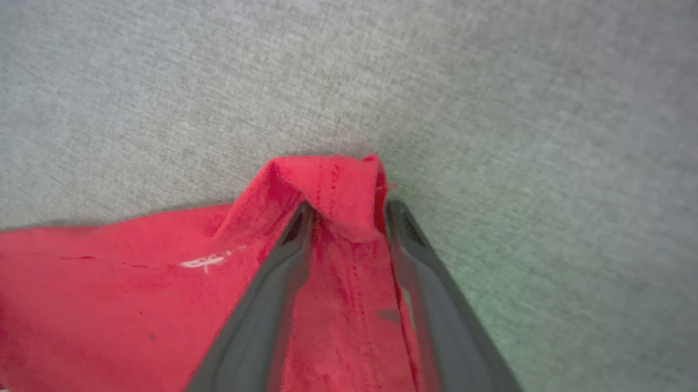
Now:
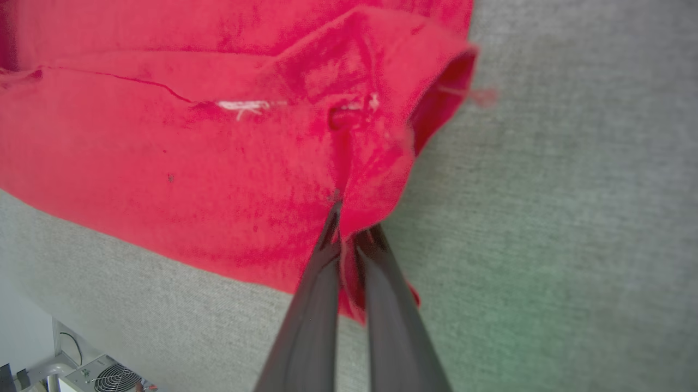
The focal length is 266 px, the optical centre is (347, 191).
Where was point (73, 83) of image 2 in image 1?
[50, 258]
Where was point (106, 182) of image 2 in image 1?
[88, 342]
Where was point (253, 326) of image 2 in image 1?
out of view
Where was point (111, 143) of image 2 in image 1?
[98, 325]
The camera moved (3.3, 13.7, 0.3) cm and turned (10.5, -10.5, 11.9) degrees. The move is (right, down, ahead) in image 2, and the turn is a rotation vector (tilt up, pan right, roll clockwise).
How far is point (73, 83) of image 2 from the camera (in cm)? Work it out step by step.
In image 1: (50, 258)
Lens distortion: too large to triangulate
Estimated depth ≈ 12.9 cm
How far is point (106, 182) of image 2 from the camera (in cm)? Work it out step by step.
In image 1: (88, 342)
Lens distortion: too large to triangulate
Estimated depth ≈ 13.5 cm
